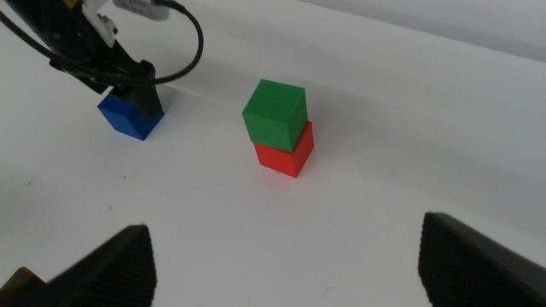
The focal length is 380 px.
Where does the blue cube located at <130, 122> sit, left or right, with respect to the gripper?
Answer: left
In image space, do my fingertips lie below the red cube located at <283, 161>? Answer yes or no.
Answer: yes
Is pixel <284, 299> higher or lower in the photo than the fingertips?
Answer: lower
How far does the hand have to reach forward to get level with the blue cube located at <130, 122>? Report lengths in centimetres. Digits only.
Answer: 35.0
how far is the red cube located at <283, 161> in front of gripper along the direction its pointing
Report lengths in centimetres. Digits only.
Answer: 29.7
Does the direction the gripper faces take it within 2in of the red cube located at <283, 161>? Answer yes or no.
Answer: no
